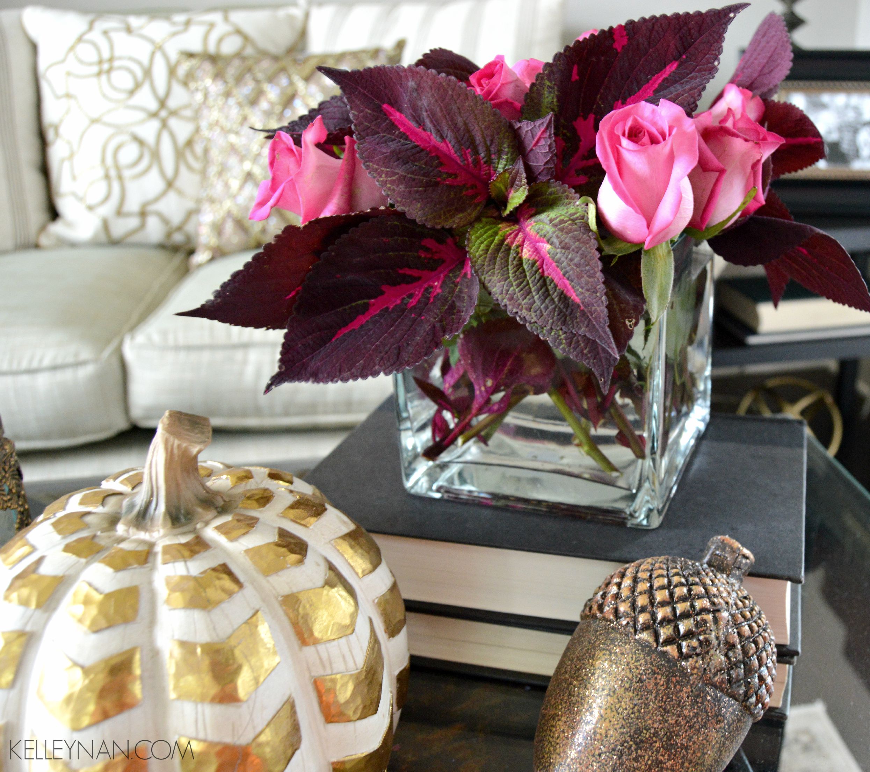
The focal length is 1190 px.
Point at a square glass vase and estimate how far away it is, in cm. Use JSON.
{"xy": [551, 440], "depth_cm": 58.8}
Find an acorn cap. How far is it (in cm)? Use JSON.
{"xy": [697, 618], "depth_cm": 49.6}
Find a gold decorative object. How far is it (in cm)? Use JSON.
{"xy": [795, 407], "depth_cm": 143.0}
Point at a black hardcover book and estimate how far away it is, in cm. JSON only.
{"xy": [698, 510], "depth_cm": 59.7}
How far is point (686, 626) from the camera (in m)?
0.49
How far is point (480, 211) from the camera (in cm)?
52.9
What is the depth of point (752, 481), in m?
0.62
